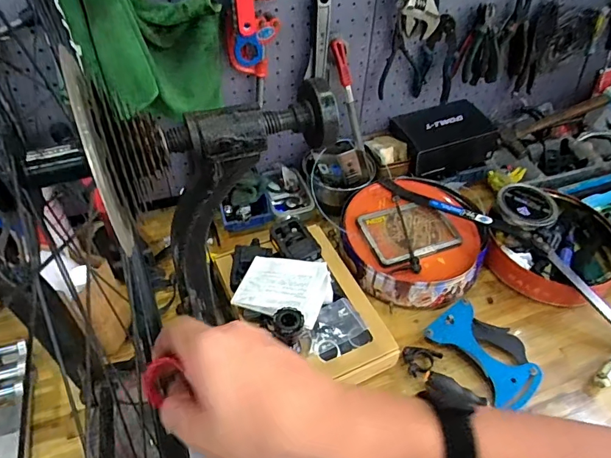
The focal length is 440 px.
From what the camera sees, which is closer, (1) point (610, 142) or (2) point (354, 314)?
(2) point (354, 314)

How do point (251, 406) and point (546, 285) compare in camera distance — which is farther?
point (546, 285)

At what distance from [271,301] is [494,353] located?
0.415m

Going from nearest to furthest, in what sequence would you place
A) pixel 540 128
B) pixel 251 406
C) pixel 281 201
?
pixel 251 406 < pixel 281 201 < pixel 540 128

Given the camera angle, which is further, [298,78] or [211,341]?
[298,78]

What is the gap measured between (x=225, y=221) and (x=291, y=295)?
29.8cm

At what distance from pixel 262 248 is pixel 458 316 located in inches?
15.14

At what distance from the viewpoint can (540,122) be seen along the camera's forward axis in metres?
1.148

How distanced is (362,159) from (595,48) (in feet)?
2.073

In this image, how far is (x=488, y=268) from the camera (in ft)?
3.029

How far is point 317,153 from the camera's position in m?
0.956

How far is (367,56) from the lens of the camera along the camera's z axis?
3.005 ft

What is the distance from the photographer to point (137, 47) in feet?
2.223

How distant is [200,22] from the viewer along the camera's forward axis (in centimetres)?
70.0

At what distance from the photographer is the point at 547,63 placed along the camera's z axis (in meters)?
1.059

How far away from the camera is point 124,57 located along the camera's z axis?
0.673m

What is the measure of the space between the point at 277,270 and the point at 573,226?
2.283ft

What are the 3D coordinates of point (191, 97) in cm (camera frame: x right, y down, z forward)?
(-19.9, -23.0, 78.3)

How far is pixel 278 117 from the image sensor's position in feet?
1.202

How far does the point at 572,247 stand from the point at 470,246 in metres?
0.254

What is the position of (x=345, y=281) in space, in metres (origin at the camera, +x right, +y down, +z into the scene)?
(0.074, 0.098, 0.821)

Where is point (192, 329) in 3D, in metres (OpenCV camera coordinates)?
(-0.069, 0.062, 0.277)

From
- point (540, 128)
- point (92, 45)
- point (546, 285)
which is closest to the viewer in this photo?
point (92, 45)
